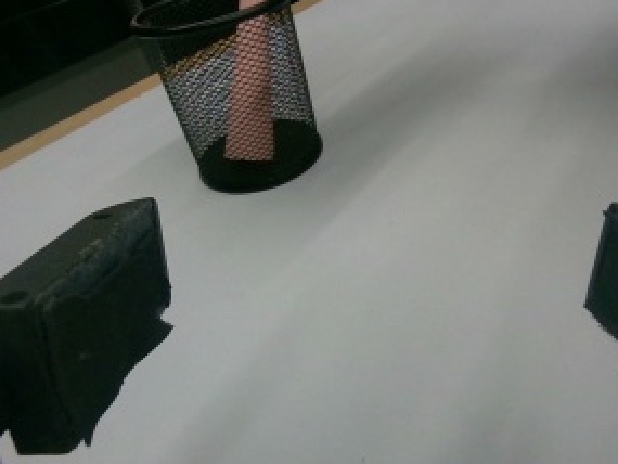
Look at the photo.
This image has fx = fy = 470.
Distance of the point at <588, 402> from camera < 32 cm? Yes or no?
yes

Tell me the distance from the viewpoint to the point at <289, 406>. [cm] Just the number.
17.1

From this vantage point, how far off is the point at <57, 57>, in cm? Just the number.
164.0

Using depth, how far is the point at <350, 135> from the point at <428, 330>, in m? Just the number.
0.176

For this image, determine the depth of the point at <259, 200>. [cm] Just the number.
28.4

